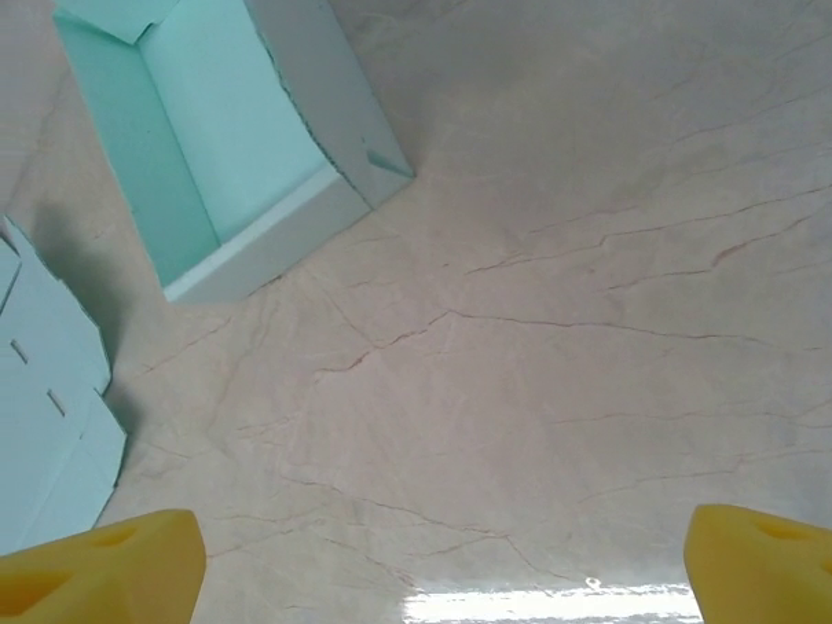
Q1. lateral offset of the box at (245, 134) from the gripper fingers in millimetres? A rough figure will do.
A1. Left 87 millimetres.

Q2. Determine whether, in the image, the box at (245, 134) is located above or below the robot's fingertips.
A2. Above.

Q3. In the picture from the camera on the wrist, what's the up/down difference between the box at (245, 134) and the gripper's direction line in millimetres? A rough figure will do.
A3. Up 45 millimetres.

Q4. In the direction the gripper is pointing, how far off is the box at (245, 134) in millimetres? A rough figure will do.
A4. 189 millimetres.

